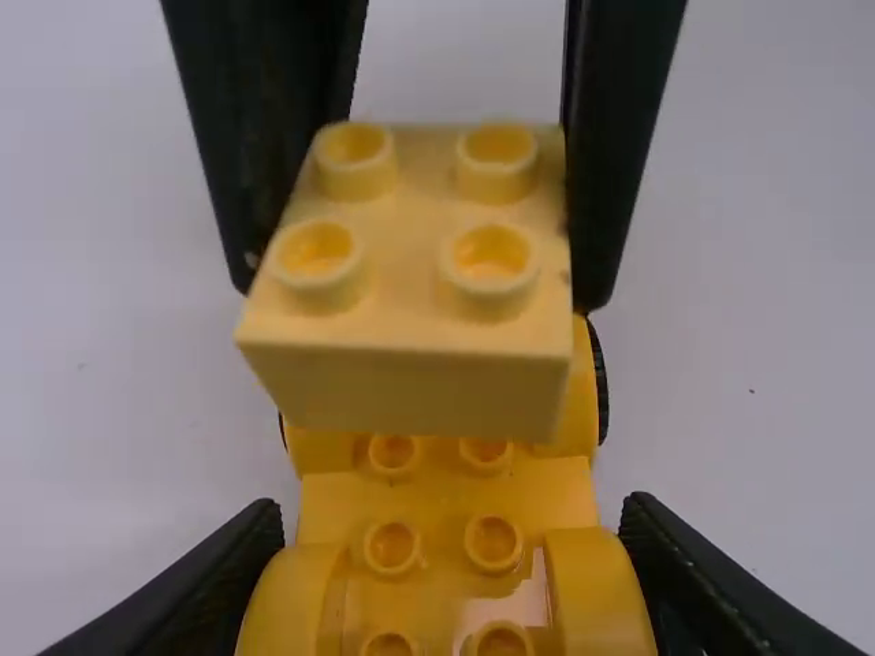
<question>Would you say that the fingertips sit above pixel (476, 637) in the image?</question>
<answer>Yes.</answer>
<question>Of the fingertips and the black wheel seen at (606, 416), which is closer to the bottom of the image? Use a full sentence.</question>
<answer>The fingertips are closer to the bottom edge than the black wheel seen at (606, 416).</answer>
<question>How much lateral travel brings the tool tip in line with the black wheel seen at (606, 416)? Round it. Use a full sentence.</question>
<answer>The side-to-side move that centers the gripper on the black wheel seen at (606, 416) is 0.03 m to the right.</answer>
